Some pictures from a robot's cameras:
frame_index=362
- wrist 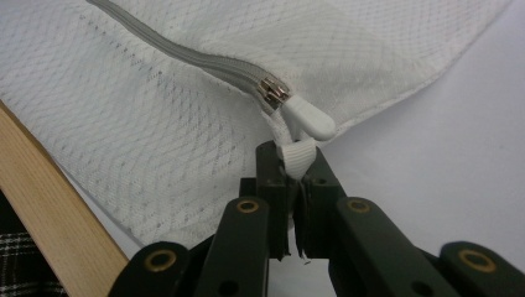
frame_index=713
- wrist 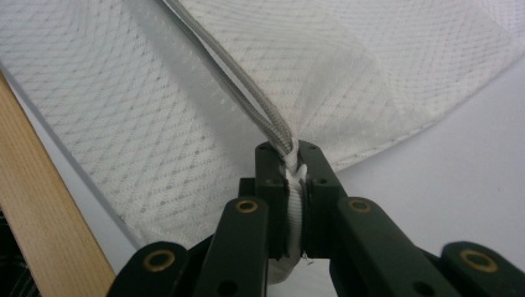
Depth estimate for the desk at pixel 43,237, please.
13 centimetres
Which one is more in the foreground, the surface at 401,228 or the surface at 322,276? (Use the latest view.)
The surface at 322,276
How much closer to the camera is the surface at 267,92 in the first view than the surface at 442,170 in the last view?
7 centimetres
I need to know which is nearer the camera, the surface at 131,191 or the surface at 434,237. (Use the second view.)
The surface at 131,191
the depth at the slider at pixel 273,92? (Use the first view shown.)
9 centimetres
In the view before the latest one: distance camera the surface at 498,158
15 centimetres
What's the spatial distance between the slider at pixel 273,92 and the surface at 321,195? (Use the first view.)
4 centimetres
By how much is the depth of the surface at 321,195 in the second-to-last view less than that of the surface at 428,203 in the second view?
7 centimetres
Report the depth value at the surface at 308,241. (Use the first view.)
8 centimetres
